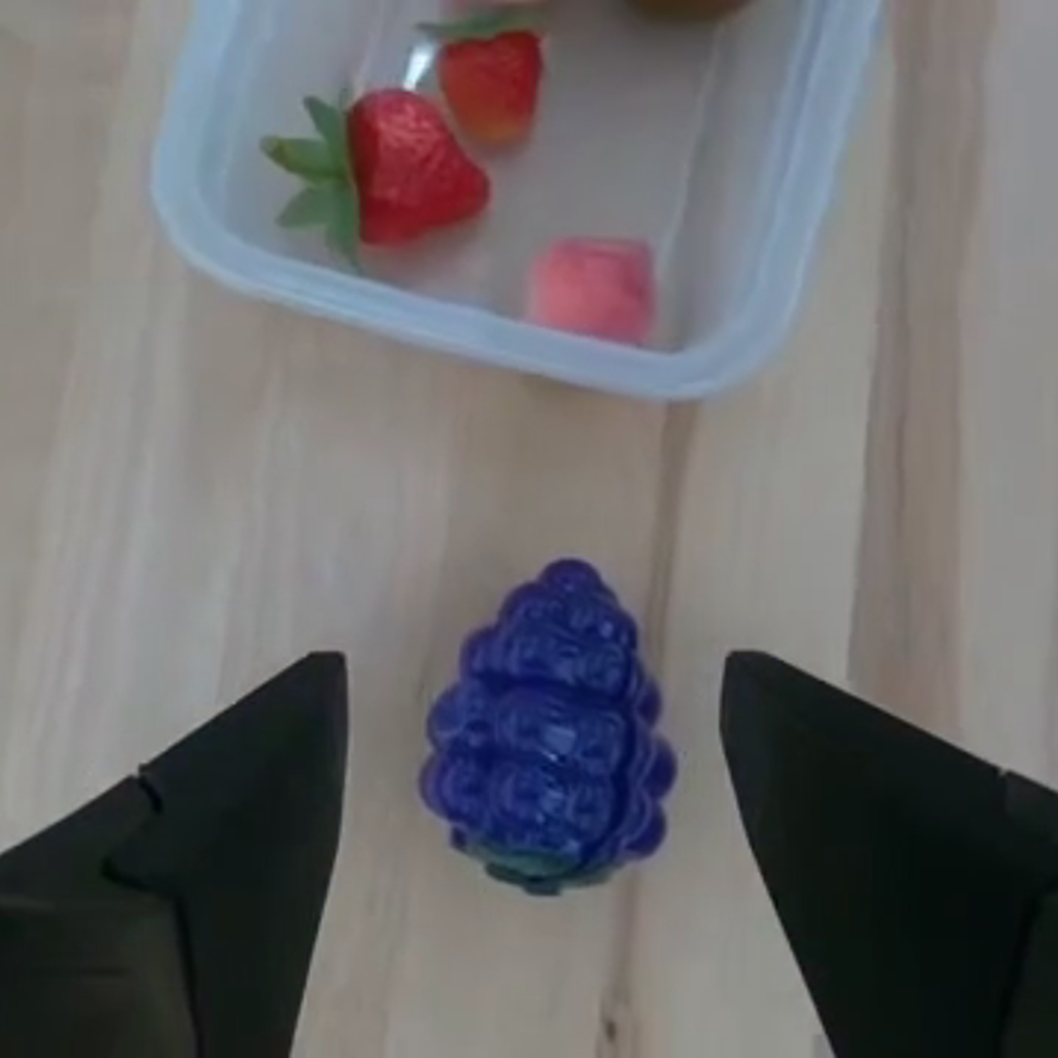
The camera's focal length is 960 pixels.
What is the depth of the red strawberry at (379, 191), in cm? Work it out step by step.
True size ≈ 3.0 cm
Opposite edges: (348, 111), (400, 242)
Size in pixels = sqrt((400 - 348)^2 + (242 - 111)^2) = 141 px
Depth = focal length * true size / size in pixels = 960 * 3.0 / 141 = 20.4 cm
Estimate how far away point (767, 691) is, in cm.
9.3
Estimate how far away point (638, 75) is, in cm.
23.0
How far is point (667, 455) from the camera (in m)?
0.220
